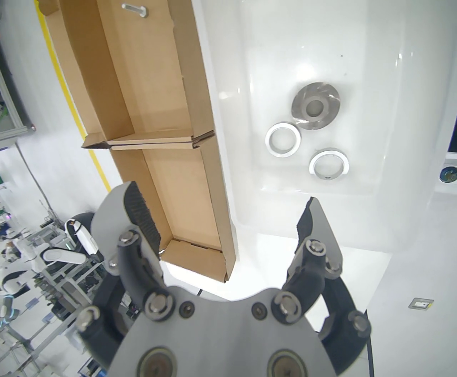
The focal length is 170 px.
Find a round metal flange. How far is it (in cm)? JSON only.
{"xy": [275, 151], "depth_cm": 25.4}
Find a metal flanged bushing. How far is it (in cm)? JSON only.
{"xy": [316, 104], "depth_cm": 19.6}
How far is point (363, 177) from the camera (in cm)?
22.9
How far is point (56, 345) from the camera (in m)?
3.036
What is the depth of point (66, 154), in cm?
192.3
